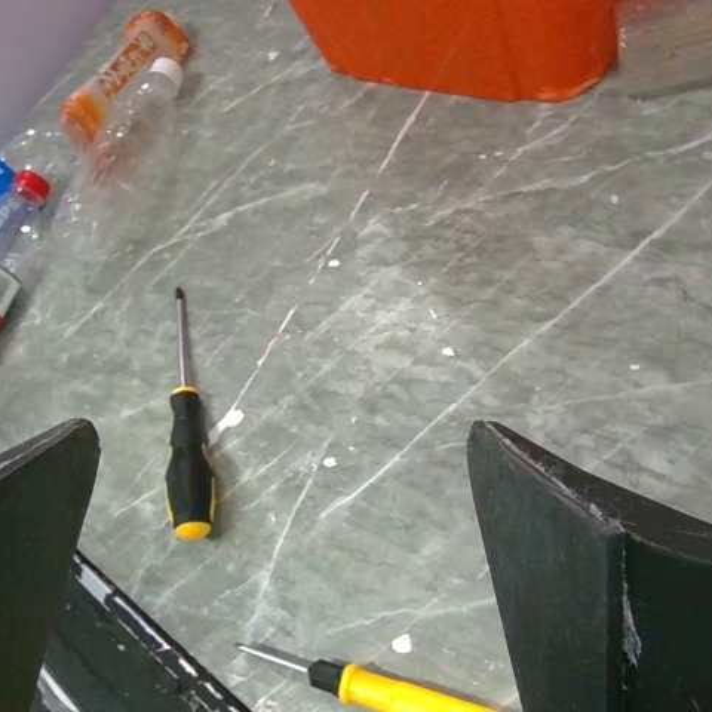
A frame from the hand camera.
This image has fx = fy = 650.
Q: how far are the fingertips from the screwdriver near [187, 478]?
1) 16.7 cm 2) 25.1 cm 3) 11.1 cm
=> 2
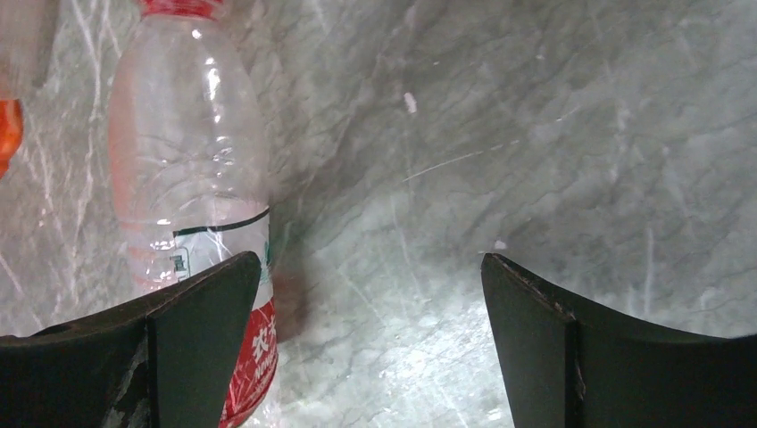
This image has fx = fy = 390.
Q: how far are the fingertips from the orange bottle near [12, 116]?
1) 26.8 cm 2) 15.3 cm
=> 1
